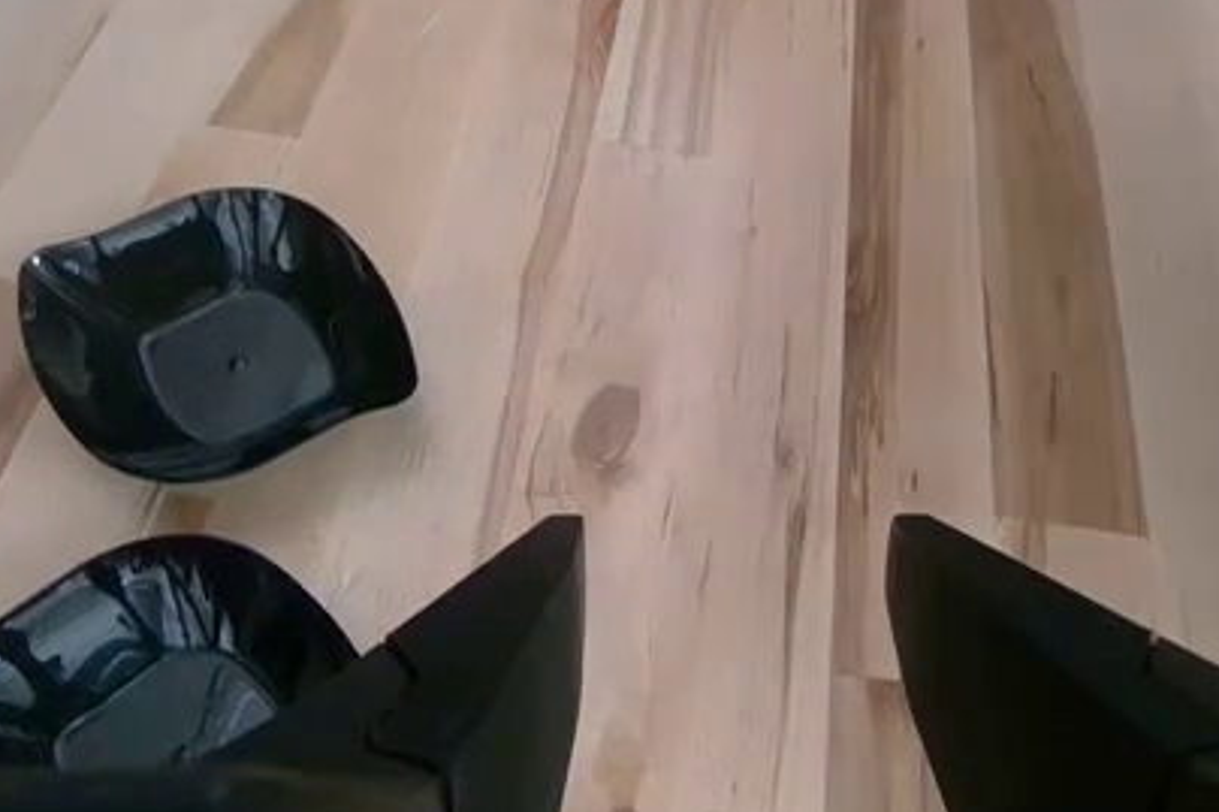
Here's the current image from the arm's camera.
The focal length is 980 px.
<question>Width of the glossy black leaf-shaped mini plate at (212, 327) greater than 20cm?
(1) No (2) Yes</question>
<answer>(1) No</answer>
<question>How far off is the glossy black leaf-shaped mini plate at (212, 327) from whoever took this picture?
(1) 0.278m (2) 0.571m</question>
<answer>(1) 0.278m</answer>
